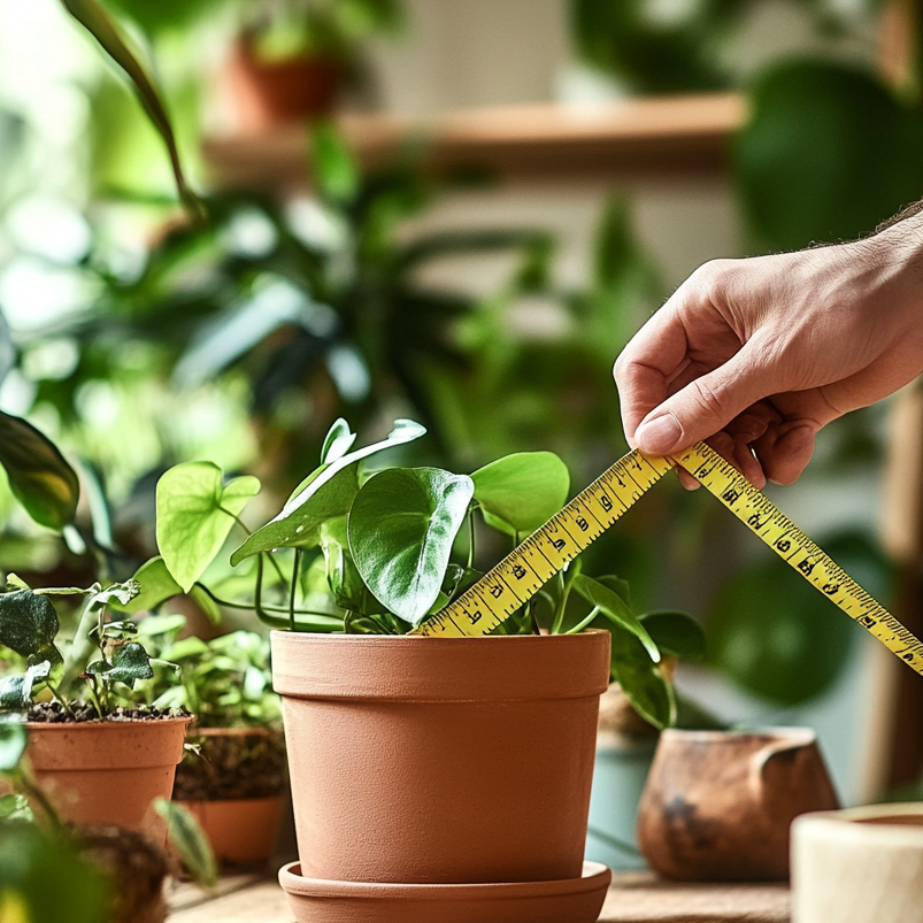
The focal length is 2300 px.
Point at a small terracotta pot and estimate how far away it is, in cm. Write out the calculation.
Location: (439, 753)
Endpoints: (289, 753), (592, 755)
Span in pixels = sqrt((592 - 289)^2 + (755 - 753)^2) = 303 px
Real span ≈ 13.1 cm
Depth = focal length * real span / span in pixels = 2300 * 13.1 / 303 = 99.4 cm
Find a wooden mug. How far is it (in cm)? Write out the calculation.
Location: (729, 802)
Endpoints: (639, 843), (823, 760)
Span in pixels = sqrt((823 - 639)^2 + (843 - 760)^2) = 202 px
Real span ≈ 10.4 cm
Depth = focal length * real span / span in pixels = 2300 * 10.4 / 202 = 118.4 cm
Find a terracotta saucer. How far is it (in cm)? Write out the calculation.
Location: (447, 907)
Endpoints: (292, 907), (600, 907)
Span in pixels = 600 - 292 = 308 px
Real span ≈ 13.3 cm
Depth = focal length * real span / span in pixels = 2300 * 13.3 / 308 = 99.3 cm
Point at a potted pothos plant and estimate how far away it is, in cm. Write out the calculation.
Location: (408, 695)
Endpoints: (204, 466), (595, 910)
Span in pixels = sqrt((595 - 204)^2 + (910 - 466)^2) = 592 px
Real span ≈ 25.7 cm
Depth = focal length * real span / span in pixels = 2300 * 25.7 / 592 = 99.8 cm
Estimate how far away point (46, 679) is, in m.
1.012
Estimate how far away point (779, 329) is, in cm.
111.7
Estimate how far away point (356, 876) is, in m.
1.004
